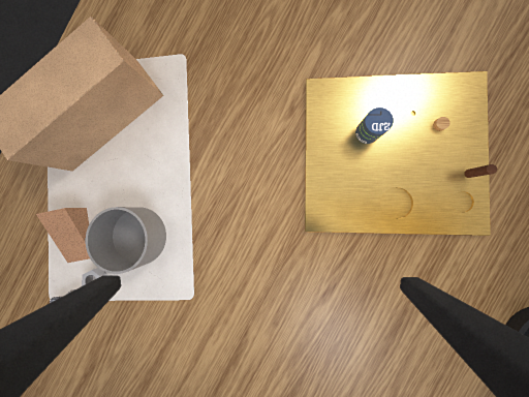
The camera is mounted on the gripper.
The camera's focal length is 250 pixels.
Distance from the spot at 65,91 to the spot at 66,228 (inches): 6.9 in
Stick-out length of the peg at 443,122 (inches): 0.3 in
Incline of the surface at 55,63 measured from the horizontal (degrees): 0 deg
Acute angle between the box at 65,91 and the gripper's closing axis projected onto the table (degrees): 38 deg
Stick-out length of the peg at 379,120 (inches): 1.6 in
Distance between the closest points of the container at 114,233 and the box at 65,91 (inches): 3.7 in
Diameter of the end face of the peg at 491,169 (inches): 0.4 in
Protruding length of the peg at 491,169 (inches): 1.4 in
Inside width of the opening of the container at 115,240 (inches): 2.9 in
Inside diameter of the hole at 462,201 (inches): 1.0 in
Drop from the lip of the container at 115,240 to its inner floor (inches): 1.7 in
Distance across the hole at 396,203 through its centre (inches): 1.5 in
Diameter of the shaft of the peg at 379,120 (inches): 1.2 in
